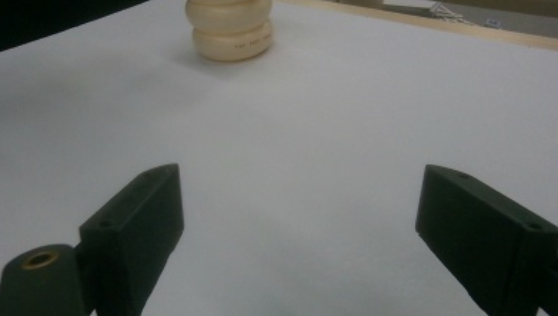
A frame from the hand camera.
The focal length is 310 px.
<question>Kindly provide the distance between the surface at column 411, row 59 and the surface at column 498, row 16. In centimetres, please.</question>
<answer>Roughly 210.2 cm.</answer>
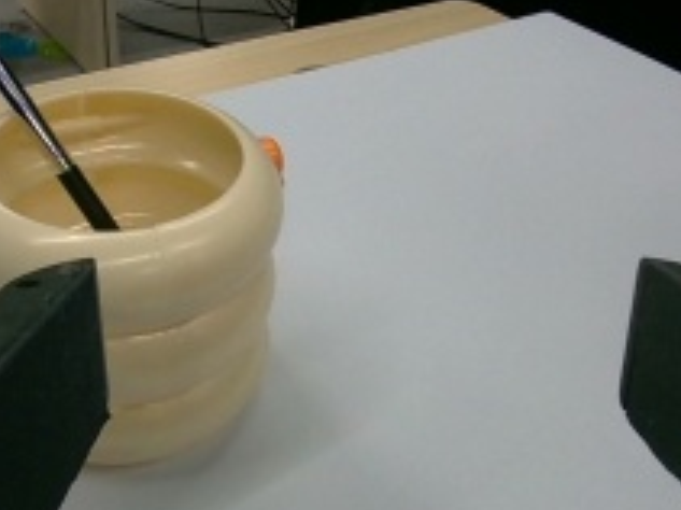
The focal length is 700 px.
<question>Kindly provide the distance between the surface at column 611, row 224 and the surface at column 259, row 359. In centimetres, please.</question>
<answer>Roughly 24.2 cm.</answer>
